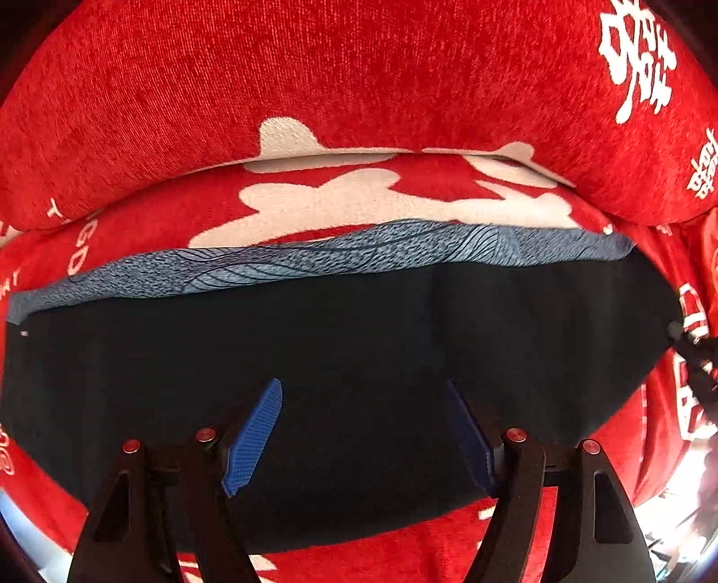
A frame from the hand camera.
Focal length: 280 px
<question>From the camera, how far is the red blanket located at (314, 81)? Round it.</question>
<answer>11 cm</answer>
<question>From the camera, how far is the pants located at (359, 359)? Round it.</question>
<answer>14 cm</answer>
<question>From the camera, how far is the spot at (265, 160)? Round it.</question>
<answer>15 cm</answer>
<question>From the camera, how far is the spot at (397, 281)? Round it.</question>
<answer>15 cm</answer>
<question>From the camera, how far is the spot at (444, 96)? Round it.</question>
<answer>12 cm</answer>
<question>From the camera, how far is the spot at (264, 110)? Round it.</question>
<answer>12 cm</answer>
